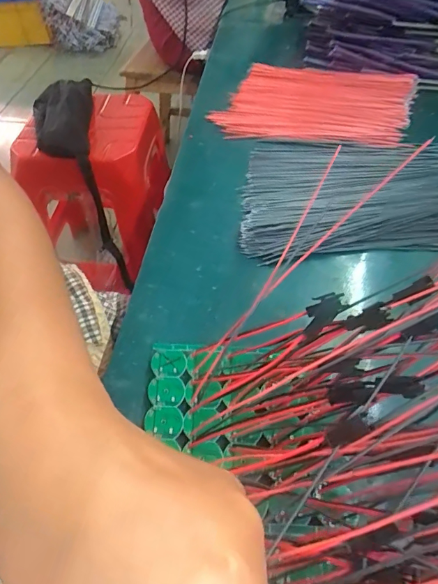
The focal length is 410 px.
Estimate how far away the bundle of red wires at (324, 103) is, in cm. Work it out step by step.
Opposite edges: (208, 114), (408, 124)
Physical size ≈ 21.8 cm
Apparent size = sqrt((408 - 208)^2 + (124 - 114)^2) = 200 px
Distance from the camera = focal length * physical size / apparent size = 410 * 21.8 / 200 = 44.7 cm
